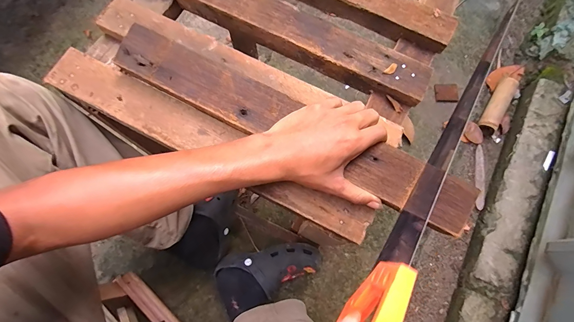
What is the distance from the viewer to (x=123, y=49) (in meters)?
0.376

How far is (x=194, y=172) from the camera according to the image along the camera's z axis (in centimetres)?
29.2

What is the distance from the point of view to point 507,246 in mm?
702

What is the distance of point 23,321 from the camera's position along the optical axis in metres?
0.363

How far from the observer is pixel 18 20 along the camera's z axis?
927 millimetres

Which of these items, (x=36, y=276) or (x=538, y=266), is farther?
(x=538, y=266)

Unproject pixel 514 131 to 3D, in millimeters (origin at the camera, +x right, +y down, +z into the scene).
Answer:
(633, -83, 826)

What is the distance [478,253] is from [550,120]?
421 mm

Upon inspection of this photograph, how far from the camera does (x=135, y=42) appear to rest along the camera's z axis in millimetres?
376

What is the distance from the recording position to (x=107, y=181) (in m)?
0.278

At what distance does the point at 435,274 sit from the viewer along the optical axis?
0.756m

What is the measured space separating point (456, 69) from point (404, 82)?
2.108 feet

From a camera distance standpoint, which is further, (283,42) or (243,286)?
(243,286)

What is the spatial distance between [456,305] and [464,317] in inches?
1.52

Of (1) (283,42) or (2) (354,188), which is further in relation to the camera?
(1) (283,42)

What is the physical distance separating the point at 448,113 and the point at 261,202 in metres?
0.604

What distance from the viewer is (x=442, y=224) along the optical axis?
32.3 cm

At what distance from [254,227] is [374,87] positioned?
0.493 meters

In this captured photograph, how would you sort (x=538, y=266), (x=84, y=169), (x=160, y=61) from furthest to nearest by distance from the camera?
(x=538, y=266)
(x=160, y=61)
(x=84, y=169)

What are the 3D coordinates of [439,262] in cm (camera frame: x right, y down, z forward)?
(39.3, 26.2, 76.8)

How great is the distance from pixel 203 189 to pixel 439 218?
254 mm

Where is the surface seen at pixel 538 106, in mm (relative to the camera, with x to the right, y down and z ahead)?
(682, -147, 805)

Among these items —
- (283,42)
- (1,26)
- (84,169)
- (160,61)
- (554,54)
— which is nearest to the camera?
(84,169)
